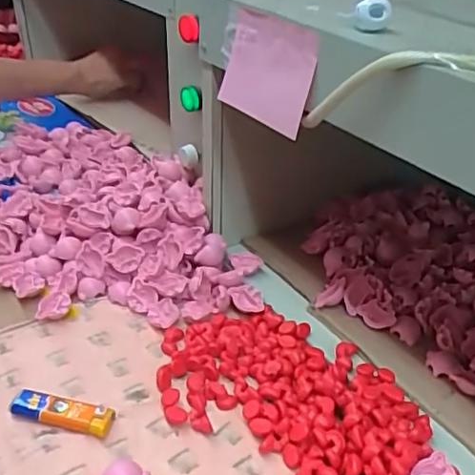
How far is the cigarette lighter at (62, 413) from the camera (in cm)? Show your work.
Endpoints: (12, 399), (111, 425)
Real size ≈ 7.9 cm
Size in the image = √((111 - 12)² + (425 - 399)²) = 102 px
Focal length ≈ 570 px
Distance from the camera = focal length · real size / size in the image = 570 · 7.9 / 102 = 44.1 cm
